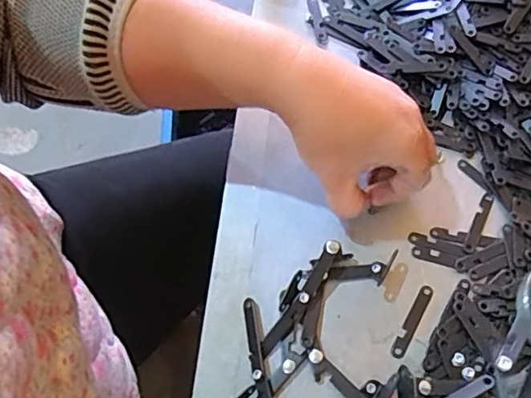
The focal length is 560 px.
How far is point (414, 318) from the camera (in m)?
0.361
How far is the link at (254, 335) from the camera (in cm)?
34.6
